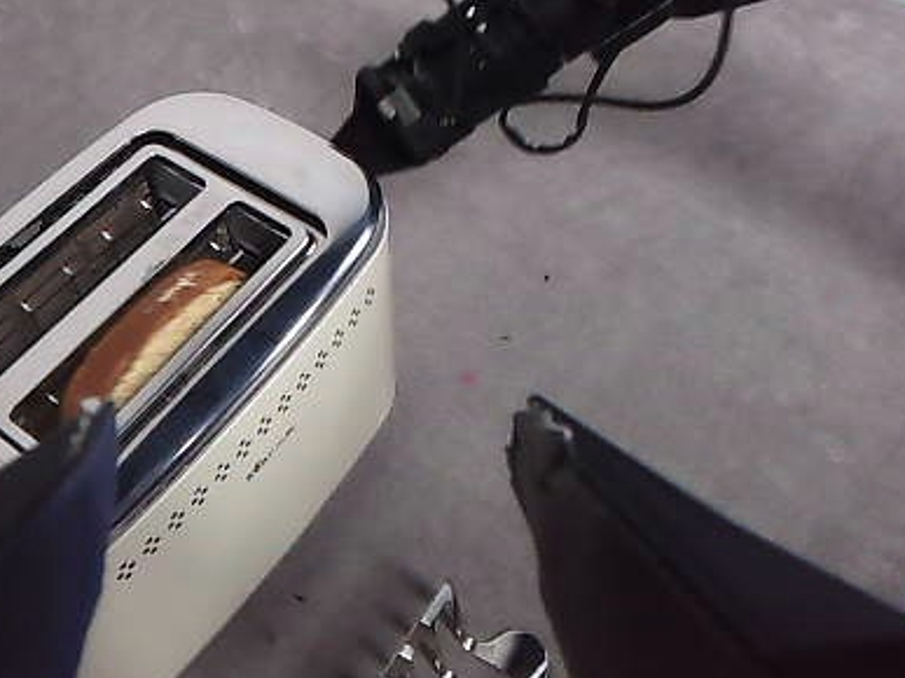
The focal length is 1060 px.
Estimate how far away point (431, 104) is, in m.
0.60
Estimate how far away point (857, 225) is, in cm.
67.6
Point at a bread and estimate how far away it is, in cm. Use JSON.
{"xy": [178, 302], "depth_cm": 45.7}
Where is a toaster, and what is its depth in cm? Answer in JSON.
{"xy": [246, 417], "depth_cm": 43.6}
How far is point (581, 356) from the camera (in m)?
0.63
